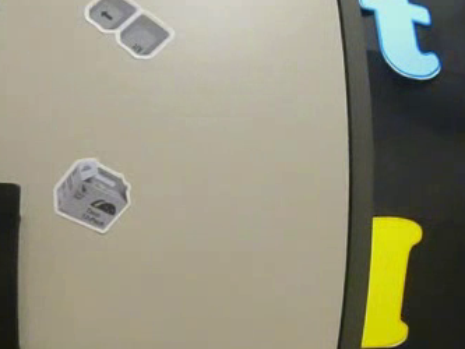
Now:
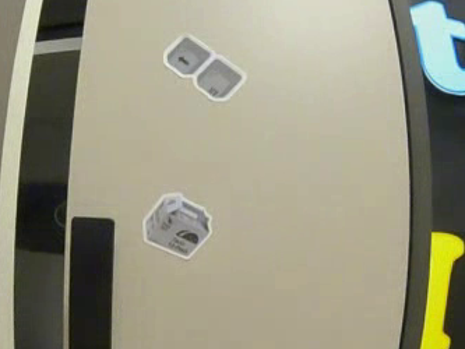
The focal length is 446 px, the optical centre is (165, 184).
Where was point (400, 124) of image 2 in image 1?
[339, 92]
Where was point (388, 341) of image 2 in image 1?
[328, 326]
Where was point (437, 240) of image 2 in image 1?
[389, 223]
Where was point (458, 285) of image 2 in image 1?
[416, 272]
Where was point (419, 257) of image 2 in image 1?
[359, 235]
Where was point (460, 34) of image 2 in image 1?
[421, 19]
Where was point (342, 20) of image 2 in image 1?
out of view
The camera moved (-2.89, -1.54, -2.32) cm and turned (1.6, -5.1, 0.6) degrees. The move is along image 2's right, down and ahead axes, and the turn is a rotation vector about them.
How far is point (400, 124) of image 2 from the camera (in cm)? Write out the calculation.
Match in image 1: (339, 92)
Lens distortion: too large to triangulate
Depth by eye ≈ 29.2 cm
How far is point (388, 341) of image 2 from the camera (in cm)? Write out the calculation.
Match in image 1: (328, 326)
Lens distortion: too large to triangulate
Depth by eye ≈ 27.2 cm
